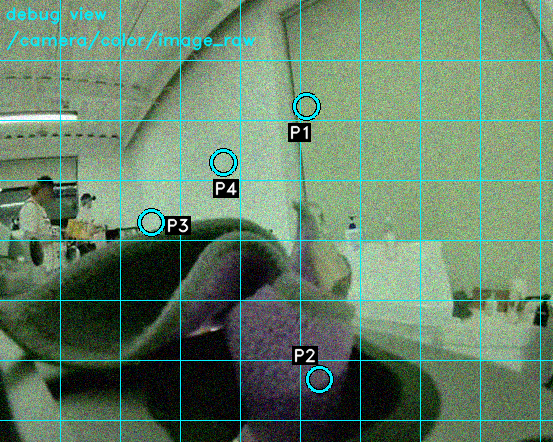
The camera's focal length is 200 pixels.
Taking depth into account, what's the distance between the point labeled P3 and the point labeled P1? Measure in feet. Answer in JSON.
{"result_ft": 8.6}

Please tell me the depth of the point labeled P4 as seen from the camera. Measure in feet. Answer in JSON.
{"result_ft": 4.8}

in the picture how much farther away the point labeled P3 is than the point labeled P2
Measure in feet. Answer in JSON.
{"result_ft": 8.7}

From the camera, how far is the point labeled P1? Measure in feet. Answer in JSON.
{"result_ft": 3.8}

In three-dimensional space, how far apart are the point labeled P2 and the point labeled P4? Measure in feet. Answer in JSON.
{"result_ft": 5.1}

